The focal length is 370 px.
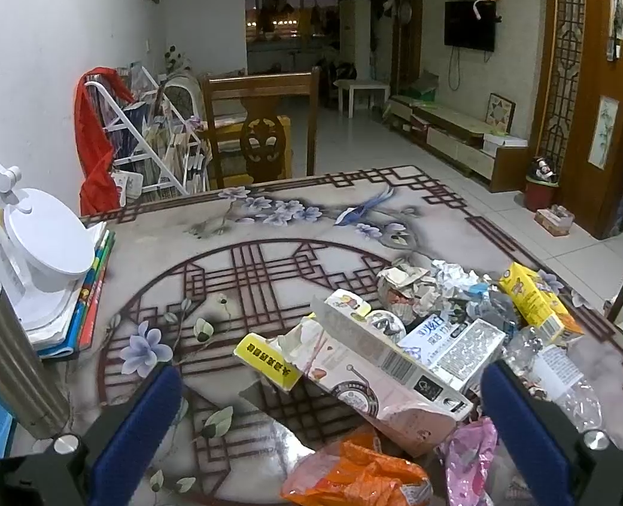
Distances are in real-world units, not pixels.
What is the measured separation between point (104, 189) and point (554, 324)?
1.12 meters

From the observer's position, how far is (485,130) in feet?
8.80

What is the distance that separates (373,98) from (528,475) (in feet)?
16.55

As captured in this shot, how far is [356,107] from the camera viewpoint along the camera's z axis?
4691 millimetres

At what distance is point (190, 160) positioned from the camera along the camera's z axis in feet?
5.42

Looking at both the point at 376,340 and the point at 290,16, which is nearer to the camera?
the point at 376,340

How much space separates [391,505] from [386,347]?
12.5 cm

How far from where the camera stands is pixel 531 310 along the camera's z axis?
381 mm

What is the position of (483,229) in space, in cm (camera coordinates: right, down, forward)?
(31.0, -4.3, 61.5)

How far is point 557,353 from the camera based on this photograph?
0.30m

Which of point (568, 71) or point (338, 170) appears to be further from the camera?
point (338, 170)

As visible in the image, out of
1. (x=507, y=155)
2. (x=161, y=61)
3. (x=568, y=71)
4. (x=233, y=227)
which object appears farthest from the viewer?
(x=161, y=61)

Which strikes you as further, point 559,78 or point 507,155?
point 507,155

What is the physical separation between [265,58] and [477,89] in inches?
134.78

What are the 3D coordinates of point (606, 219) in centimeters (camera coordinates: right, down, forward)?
(202.4, -24.3, 193.6)

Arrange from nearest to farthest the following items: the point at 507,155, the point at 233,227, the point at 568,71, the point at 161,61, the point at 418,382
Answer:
the point at 418,382, the point at 233,227, the point at 568,71, the point at 507,155, the point at 161,61

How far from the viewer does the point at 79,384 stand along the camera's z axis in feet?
1.16

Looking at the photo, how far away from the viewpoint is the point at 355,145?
3.49 metres

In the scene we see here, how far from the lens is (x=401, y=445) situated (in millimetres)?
281

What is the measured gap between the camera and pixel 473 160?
2.71m

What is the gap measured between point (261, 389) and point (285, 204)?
41.9cm

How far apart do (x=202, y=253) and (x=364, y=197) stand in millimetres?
339

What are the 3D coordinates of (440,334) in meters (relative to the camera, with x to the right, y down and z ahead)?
(0.134, 0.085, 0.363)
